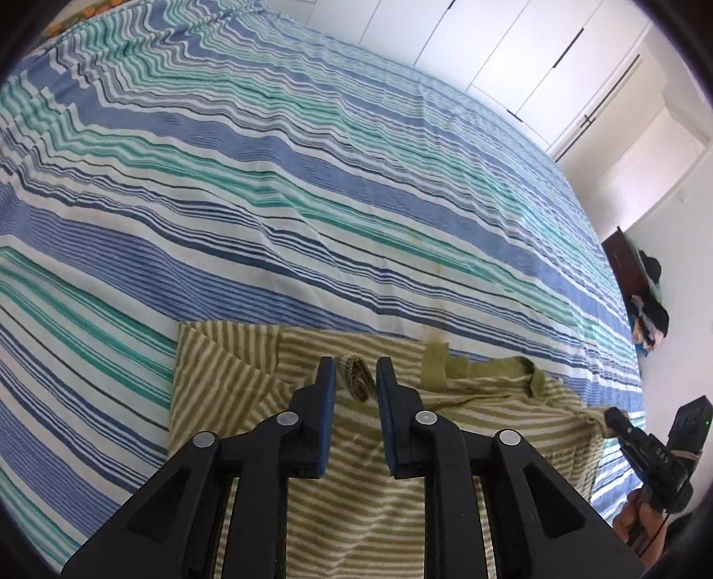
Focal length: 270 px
Query: Compute the depth of pixel (117, 272) in camera coordinates. A rough figure will do. Tell me briefly.
Result: 6 inches, roughly.
Query: From the camera's point of view, how much farther is pixel (572, 173) than the small green-and-cream striped cardigan at pixel (232, 392)? A rough figure will do. Tell me briefly.
Result: Just about 65 inches.
Query: What is the true 3D distance from the small green-and-cream striped cardigan at pixel (232, 392) to pixel (233, 312)? A rough figure will do. Tell me briefly.
Result: The distance is about 2 inches.
Query: Judge whether pixel (185, 378) lies more than 10 inches away from the camera. Yes or no?
Result: no
